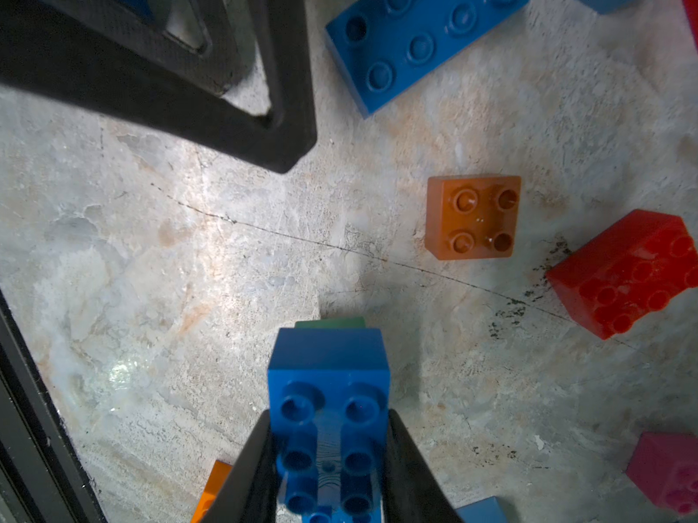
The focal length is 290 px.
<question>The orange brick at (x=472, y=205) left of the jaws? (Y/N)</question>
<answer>N.</answer>
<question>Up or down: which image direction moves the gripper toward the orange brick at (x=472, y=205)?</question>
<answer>Up.</answer>
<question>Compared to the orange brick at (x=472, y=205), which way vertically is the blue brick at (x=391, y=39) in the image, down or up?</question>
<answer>Up.</answer>
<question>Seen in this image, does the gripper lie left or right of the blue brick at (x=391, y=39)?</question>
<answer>Left.</answer>
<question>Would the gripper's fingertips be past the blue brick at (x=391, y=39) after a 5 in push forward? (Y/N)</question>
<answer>Y.</answer>
